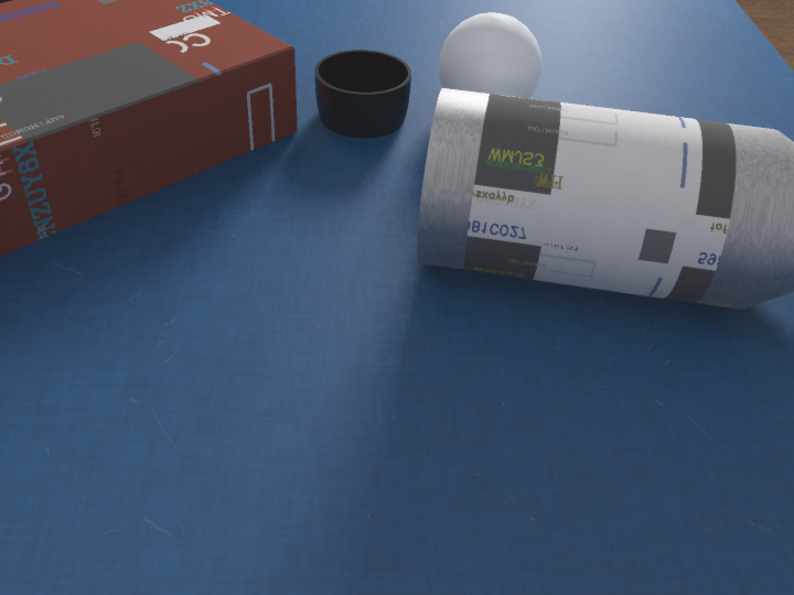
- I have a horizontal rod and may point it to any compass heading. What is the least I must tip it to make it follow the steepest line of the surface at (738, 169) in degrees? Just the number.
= 27
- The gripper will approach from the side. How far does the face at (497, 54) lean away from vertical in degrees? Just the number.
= 39
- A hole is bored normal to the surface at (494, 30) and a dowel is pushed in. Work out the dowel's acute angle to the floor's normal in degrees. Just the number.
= 23
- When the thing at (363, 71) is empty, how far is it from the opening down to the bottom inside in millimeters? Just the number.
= 17
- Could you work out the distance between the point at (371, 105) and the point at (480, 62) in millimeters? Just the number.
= 46
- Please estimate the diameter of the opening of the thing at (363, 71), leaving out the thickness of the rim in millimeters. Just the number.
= 37
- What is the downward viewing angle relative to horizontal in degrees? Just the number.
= 41
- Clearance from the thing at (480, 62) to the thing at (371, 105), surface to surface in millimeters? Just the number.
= 12
